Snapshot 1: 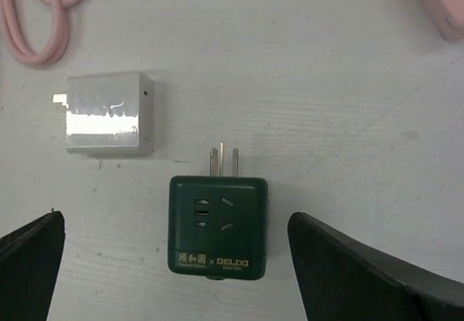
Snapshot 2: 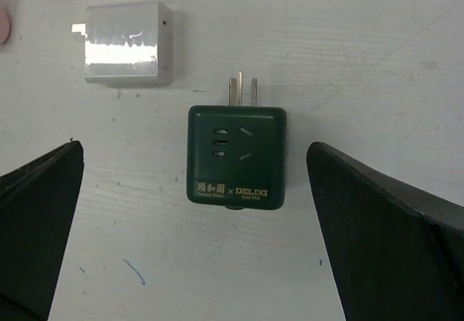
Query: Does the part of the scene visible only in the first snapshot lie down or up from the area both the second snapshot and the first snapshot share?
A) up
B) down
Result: A)
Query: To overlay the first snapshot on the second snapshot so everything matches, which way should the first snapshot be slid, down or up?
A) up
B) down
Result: A)
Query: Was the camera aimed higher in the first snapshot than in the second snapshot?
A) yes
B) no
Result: A)
